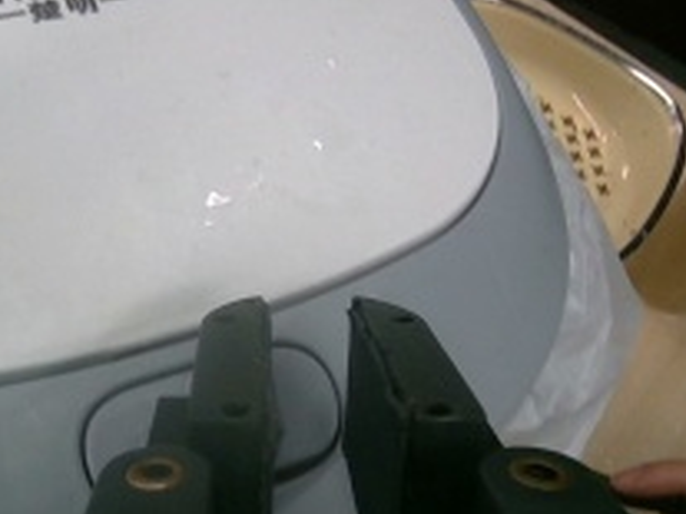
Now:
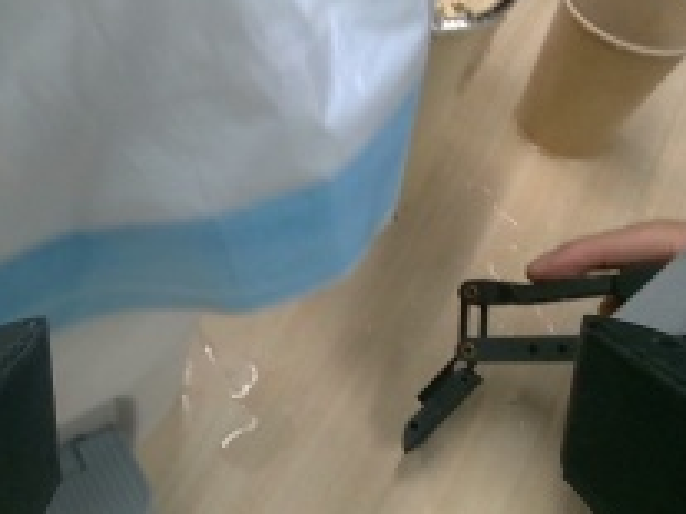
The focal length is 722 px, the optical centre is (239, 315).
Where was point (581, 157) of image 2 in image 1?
[679, 312]
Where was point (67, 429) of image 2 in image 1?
out of view
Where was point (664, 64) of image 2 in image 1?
out of view
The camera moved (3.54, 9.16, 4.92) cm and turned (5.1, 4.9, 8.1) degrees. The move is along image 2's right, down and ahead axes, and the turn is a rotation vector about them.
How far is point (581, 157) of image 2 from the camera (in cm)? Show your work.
Match in image 1: (679, 312)
Lens distortion: small
Corrected for the turn = (679, 312) rotated by (-5.1, -4.9, -8.1) degrees = (598, 320)
Disparity in y = 320 - 157 = 163 px
Pixels from centre = 320 - 315 = 5 px
Depth = (focal length * move down - pixels from centre * move ahead) / disparity = (722 * 9.16 - 5 * 4.92) / 163 = (6613.52 - 24.6) / 163 = 6588.92 / 163 = 40.4 cm
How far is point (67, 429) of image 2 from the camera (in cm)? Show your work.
Match in image 1: out of view, so can't triangulate
Estimated depth ~ 23.9 cm
